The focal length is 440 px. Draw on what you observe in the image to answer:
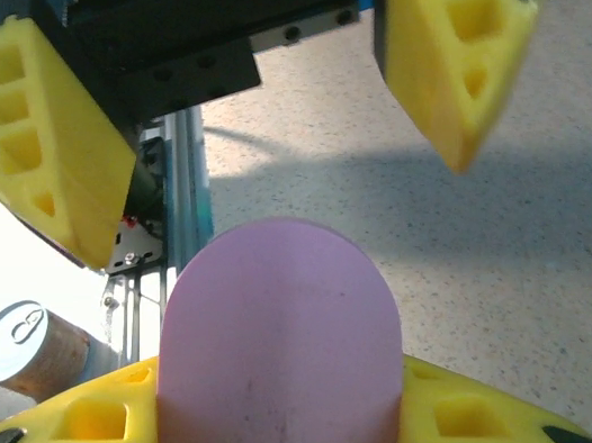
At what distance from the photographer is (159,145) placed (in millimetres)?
561

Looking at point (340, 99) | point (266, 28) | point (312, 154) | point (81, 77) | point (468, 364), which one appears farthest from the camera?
point (340, 99)

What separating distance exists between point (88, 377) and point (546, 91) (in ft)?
1.79

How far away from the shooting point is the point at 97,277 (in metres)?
0.47

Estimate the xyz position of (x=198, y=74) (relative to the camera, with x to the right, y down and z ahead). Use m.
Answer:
(-0.035, -0.052, 0.155)

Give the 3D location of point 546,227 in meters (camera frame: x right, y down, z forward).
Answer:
(0.216, 0.005, 0.389)

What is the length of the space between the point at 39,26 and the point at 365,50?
54.0cm

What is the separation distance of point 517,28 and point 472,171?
369 mm

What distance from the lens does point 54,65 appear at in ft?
0.37

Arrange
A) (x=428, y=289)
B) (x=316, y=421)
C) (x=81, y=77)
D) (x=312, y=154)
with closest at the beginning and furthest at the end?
(x=316, y=421) → (x=81, y=77) → (x=428, y=289) → (x=312, y=154)

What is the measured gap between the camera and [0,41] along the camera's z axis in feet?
0.35

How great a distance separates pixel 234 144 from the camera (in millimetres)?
546

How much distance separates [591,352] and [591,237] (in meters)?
0.10

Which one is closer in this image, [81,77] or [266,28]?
[81,77]

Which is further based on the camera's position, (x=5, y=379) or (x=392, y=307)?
(x=5, y=379)

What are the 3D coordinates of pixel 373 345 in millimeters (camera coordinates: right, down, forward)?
(12, 20, 70)

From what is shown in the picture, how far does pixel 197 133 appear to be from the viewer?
58.2 centimetres

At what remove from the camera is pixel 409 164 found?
464mm

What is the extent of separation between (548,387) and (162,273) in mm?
352

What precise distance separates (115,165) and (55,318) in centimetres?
31.9

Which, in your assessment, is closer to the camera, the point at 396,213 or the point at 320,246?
the point at 320,246

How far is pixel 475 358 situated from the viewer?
342mm

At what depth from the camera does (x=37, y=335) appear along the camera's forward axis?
0.36 metres
